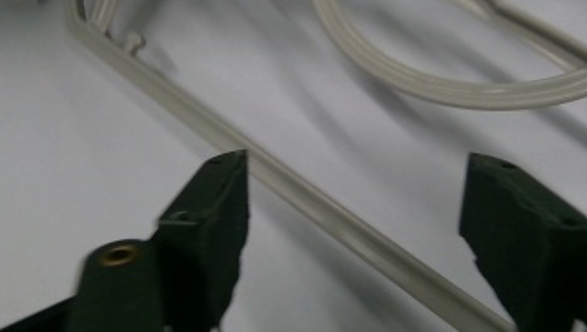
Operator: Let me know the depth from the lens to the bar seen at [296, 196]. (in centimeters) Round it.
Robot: 16 cm.
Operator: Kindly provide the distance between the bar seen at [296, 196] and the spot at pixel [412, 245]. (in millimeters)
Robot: 49 mm.
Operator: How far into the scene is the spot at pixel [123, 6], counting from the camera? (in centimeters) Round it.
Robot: 23 cm.
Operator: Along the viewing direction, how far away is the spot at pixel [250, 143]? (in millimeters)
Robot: 175 mm.
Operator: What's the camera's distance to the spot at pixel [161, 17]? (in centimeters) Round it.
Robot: 23 cm.
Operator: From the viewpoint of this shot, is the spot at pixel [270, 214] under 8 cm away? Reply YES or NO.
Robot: NO.
